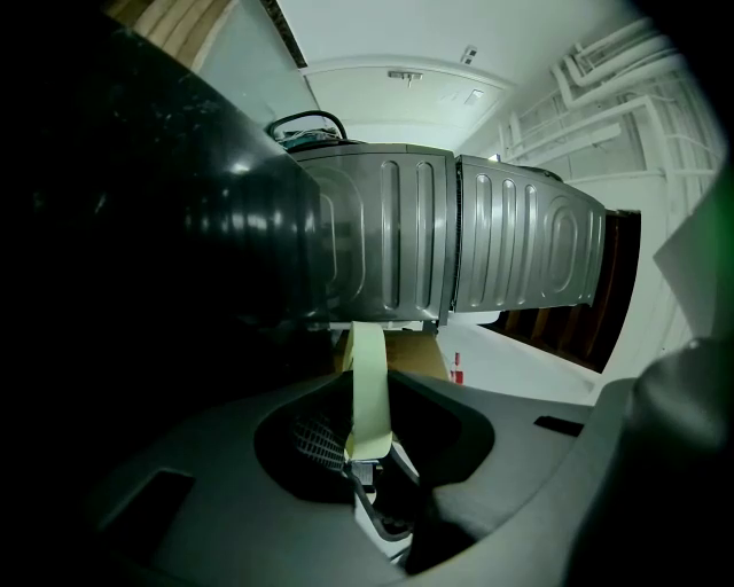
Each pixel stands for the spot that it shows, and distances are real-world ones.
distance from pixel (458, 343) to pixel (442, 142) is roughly 3190 millimeters
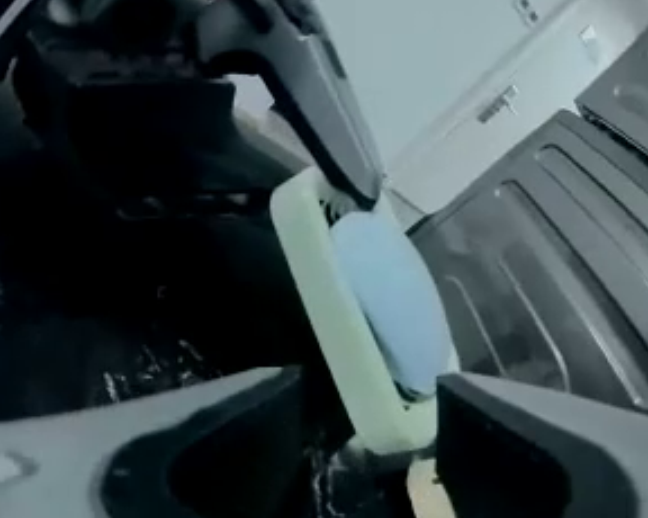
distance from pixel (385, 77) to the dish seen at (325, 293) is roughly 2138 millimeters
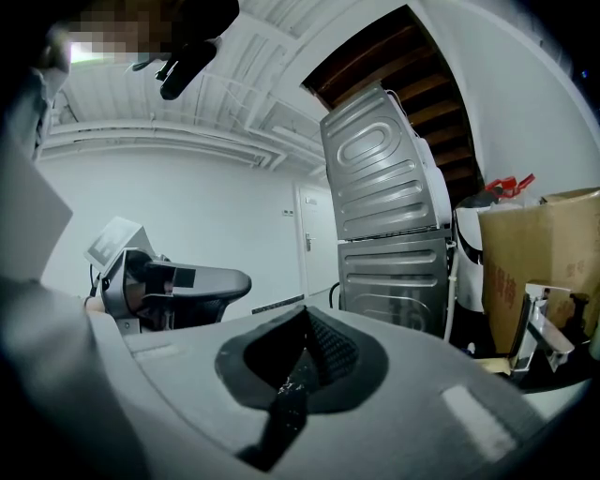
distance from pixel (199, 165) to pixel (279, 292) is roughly 2297 millimeters
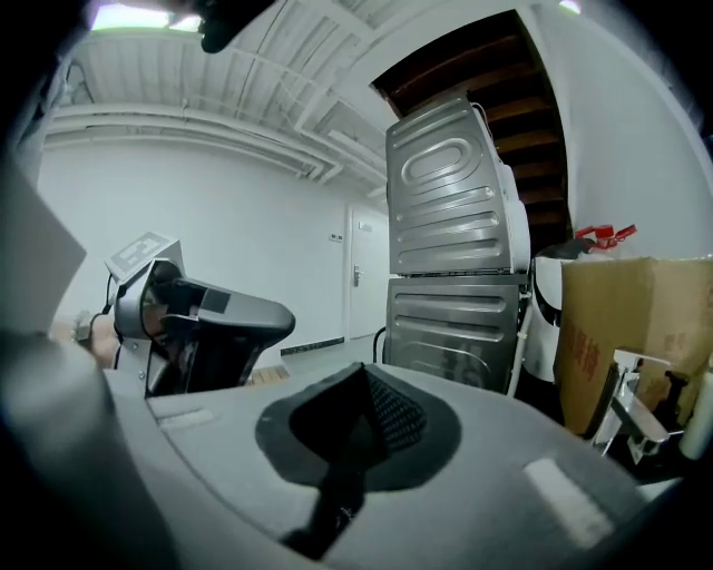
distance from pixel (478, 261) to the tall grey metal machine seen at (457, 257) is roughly 77 millimeters
